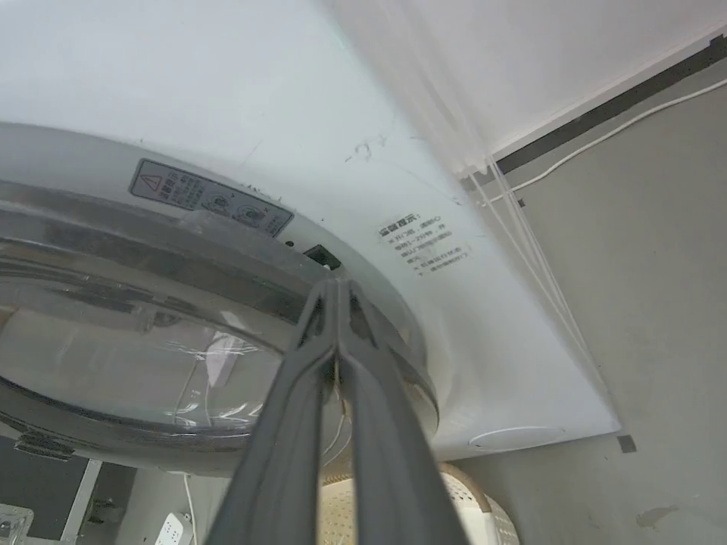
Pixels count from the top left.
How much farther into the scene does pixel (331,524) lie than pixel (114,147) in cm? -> by 39.9 cm
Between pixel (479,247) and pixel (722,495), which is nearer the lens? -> The nearer one is pixel (479,247).
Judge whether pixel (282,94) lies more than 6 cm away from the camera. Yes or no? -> Yes
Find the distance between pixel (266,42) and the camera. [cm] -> The depth is 11.6 cm.
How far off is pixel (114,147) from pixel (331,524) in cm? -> My estimate is 58.8 cm.
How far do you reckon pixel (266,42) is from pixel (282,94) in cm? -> I'd say 1.8 cm.
